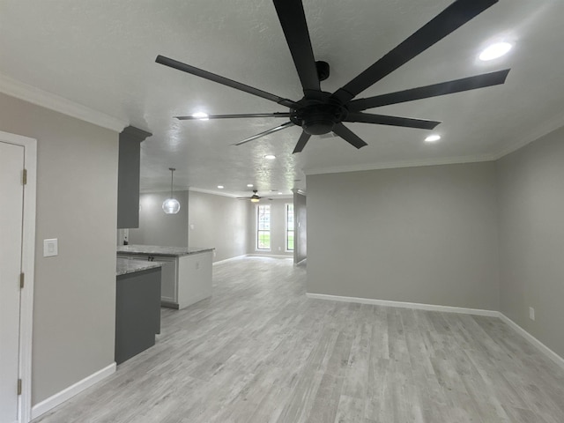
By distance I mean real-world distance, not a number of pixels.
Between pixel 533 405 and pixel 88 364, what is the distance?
357 centimetres

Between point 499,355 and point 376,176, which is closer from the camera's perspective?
point 499,355

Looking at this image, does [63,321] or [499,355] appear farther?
[499,355]

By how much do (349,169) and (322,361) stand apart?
304cm

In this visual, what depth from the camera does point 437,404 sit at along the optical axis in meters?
2.02

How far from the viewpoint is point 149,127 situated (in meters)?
2.67

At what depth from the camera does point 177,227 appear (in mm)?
7637

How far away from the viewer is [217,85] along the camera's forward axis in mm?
1843

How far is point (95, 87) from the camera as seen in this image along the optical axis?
73.9 inches

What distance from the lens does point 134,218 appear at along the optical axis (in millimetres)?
2750

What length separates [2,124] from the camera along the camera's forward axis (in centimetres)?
174

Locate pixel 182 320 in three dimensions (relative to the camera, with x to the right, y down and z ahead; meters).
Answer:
(-1.40, 1.54, 3.74)

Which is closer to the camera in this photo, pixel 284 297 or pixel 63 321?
pixel 63 321

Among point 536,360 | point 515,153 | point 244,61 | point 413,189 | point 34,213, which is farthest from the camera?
point 413,189

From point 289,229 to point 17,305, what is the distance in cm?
834

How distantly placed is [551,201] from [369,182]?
223cm

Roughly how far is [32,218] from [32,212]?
0.04m

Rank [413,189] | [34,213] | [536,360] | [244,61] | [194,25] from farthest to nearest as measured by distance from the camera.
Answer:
[413,189], [536,360], [34,213], [244,61], [194,25]

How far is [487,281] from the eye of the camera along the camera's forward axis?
3.86 meters

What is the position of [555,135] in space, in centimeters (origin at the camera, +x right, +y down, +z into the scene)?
(264, -74, 255)

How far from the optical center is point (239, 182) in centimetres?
639

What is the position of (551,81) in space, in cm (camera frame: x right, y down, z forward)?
(184, -89, 181)

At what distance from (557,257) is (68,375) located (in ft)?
14.7
